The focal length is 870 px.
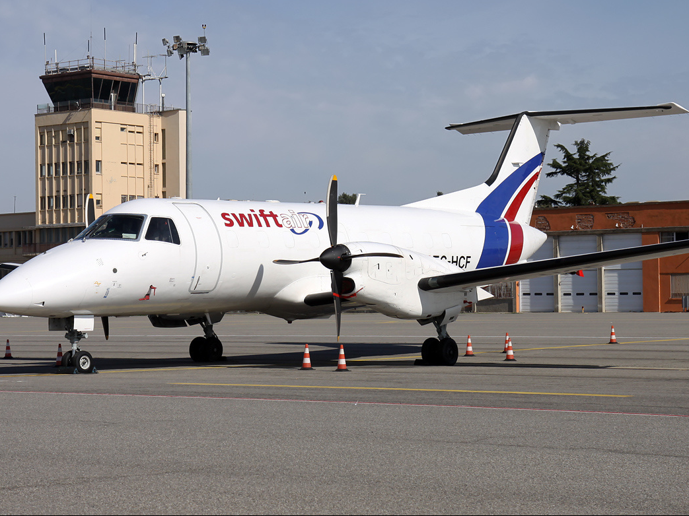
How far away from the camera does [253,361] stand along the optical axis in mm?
19983

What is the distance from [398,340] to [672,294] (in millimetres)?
33655

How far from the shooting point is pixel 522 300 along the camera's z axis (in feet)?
196

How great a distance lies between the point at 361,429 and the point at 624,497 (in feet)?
12.1

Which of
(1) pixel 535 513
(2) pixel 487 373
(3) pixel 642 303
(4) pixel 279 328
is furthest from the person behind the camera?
(3) pixel 642 303

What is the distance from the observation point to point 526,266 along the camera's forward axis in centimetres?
1738

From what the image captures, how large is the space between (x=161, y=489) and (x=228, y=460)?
1.13 metres

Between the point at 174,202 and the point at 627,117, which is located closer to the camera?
the point at 174,202

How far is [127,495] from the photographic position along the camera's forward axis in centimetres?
634

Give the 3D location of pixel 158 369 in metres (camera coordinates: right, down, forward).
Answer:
(-3.76, 2.25, 17.64)

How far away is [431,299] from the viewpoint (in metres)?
18.4

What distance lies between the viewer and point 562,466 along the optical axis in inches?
283

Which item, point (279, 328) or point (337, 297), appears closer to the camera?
point (337, 297)

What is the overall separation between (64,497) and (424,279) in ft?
41.3

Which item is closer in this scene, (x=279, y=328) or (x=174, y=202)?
(x=174, y=202)

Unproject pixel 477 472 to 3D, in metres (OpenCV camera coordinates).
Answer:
(1.07, 1.74, 7.01)

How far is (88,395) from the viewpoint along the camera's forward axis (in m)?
12.4

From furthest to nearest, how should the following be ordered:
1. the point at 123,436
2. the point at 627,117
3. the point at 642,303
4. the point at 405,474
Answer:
the point at 642,303
the point at 627,117
the point at 123,436
the point at 405,474

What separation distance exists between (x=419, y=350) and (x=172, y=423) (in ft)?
47.6

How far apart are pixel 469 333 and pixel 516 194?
30.3 ft

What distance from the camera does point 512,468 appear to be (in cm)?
717

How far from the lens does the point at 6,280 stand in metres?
14.8

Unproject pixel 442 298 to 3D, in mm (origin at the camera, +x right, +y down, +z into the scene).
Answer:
(2099, 872, 18631)
